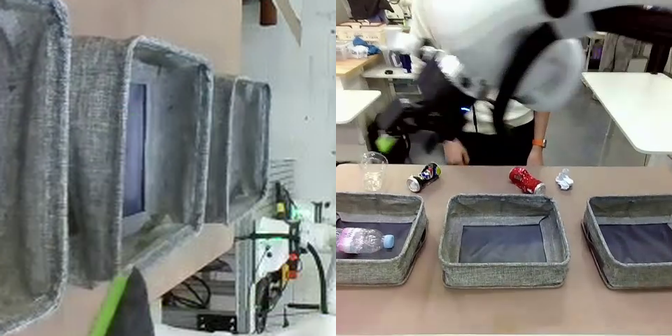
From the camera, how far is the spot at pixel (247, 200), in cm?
Approx. 108.4 centimetres

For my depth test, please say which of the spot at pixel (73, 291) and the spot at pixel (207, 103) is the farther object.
The spot at pixel (207, 103)

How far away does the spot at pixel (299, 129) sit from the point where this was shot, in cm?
Approx. 341.1 centimetres

